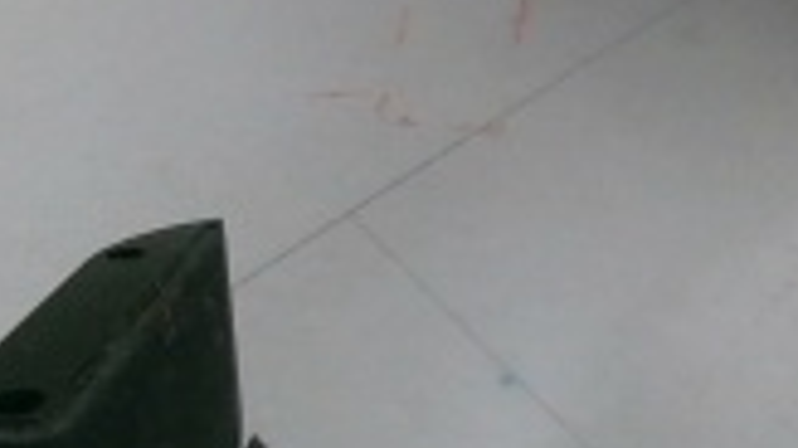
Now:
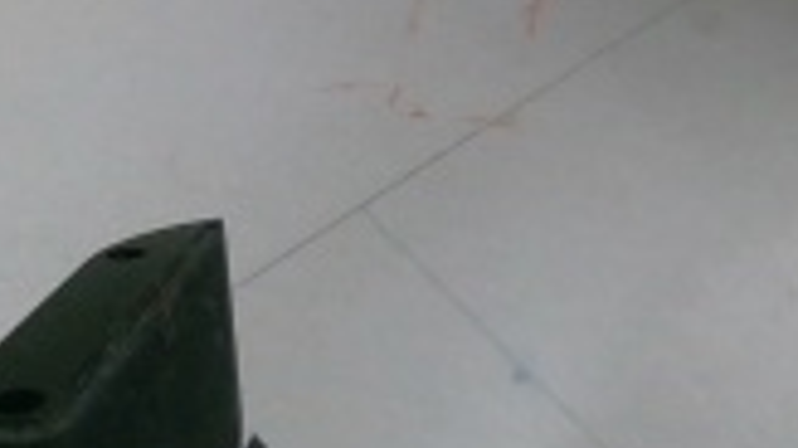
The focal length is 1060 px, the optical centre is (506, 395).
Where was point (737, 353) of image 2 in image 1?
[721, 357]
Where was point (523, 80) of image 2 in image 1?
[510, 88]
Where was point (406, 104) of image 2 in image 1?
[395, 112]
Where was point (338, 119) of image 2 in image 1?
[327, 126]
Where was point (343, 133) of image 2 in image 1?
[332, 141]
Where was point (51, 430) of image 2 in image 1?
on the gripper
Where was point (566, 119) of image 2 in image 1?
[553, 127]
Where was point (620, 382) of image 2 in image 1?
[606, 386]
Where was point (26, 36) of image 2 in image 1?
[17, 43]
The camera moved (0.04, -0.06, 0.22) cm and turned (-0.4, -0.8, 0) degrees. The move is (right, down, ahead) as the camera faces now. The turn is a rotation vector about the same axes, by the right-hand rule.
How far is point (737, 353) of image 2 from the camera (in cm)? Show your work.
Same point in image 1: (721, 357)
Lens distortion: small
With the camera's turn undone = (721, 357) rotated by (0.4, 0.8, 0) degrees = (737, 349)
Disparity in y = 349 − 353 = -4 px, too small to triangulate
Depth by eye ≈ 17.1 cm
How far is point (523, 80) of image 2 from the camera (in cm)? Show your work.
Same point in image 1: (510, 88)
Lens distortion: small
With the camera's turn undone = (510, 88) rotated by (0.4, 0.8, 0) degrees = (525, 80)
Disparity in x = 525 − 523 = 2 px, too small to triangulate
Depth by eye ≈ 19.8 cm
